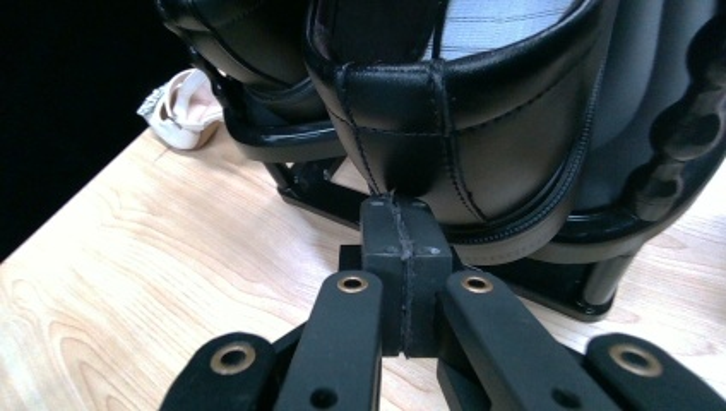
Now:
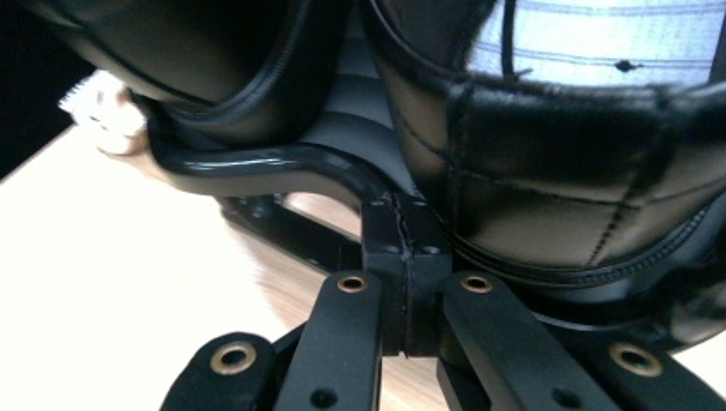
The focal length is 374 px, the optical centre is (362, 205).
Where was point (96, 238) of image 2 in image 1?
[174, 218]
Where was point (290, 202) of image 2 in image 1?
[336, 179]
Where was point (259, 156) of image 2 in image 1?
[319, 126]
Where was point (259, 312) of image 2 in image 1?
[315, 269]
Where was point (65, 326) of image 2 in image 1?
[157, 286]
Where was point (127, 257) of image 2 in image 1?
[201, 231]
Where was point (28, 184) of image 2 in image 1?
[113, 179]
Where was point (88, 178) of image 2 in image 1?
[162, 171]
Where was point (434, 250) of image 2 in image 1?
on the gripper
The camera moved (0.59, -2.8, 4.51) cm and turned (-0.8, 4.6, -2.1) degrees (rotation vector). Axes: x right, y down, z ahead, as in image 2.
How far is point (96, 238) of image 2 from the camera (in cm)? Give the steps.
Same point in image 1: (174, 218)
Lens distortion: small
Corrected for the turn = (174, 218) rotated by (0.8, -4.6, 2.1) degrees = (135, 205)
Parallax in x = 135 - 96 = 39 px
Pixels from centre = 135 - 362 = -227 px
Depth = (focal length * move right - pixels from centre * move ahead) / parallax = (374 * 0.59 - (-227) * 4.51) / 39 = (220.66 - (-1023.77)) / 39 = 1244.43 / 39 = 31.9 cm
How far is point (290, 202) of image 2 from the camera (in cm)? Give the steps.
Same point in image 1: (336, 179)
Lens distortion: small
Corrected for the turn = (336, 179) rotated by (0.8, -4.6, 2.1) degrees = (307, 172)
Parallax in y = 172 - 202 = -30 px
Pixels from centre = 172 - 205 = -33 px
Depth = (focal length * move down - pixels from centre * move ahead) / parallax = (374 * (-2.8) - (-33) * 4.51) / (-30) = (-1047.2 - (-148.83)) / (-30) = -898.37 / (-30) = 29.9 cm
